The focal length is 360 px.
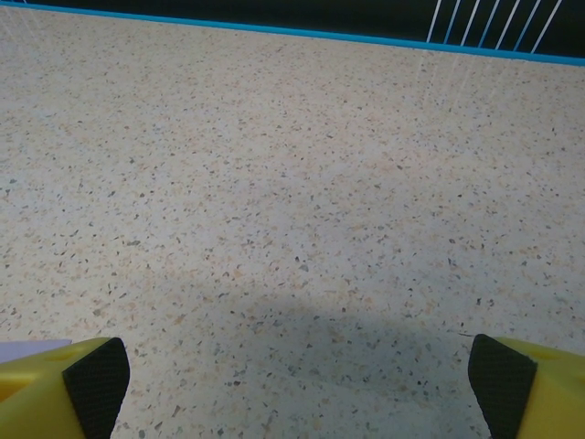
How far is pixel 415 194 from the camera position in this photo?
0.237 meters

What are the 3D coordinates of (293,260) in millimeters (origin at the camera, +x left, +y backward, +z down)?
(0, -205, 21)

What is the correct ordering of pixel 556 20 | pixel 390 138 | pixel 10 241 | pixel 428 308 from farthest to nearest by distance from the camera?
pixel 556 20 > pixel 390 138 > pixel 10 241 > pixel 428 308

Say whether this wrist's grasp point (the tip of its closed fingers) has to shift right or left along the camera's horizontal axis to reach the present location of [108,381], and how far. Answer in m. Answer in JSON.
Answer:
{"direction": "left", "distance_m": 0.046}

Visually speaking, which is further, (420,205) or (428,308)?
(420,205)

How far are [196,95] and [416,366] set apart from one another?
0.263m

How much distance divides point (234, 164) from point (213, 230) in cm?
5.9

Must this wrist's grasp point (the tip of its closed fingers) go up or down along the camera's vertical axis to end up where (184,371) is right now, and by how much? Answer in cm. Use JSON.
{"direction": "down", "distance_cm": 3.5}

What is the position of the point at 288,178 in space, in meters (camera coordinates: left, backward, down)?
(0.004, -0.244, -0.030)

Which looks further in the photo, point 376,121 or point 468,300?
point 376,121

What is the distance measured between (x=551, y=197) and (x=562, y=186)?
0.054 ft

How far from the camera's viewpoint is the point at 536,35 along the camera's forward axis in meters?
0.352

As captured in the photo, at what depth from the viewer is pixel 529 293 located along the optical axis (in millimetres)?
193

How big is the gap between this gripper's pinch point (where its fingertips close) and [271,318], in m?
0.091

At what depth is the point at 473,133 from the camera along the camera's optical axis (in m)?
0.278

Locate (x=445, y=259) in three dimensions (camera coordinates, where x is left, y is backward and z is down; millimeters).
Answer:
(-88, -206, 21)

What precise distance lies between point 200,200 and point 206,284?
2.45 inches

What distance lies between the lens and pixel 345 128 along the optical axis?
27.9 cm

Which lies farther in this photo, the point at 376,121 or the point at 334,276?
the point at 376,121

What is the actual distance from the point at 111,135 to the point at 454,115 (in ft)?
0.892

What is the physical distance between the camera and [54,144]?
26.3 centimetres

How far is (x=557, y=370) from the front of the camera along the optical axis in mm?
69

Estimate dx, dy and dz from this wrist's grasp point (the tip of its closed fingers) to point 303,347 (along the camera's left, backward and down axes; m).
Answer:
(-0.003, -0.081, 0.026)

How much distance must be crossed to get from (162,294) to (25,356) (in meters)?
0.067

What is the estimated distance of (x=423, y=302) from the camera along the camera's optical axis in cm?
18.9

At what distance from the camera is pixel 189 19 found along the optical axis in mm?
401

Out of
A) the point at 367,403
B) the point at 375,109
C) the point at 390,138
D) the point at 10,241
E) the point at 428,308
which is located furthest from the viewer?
the point at 375,109
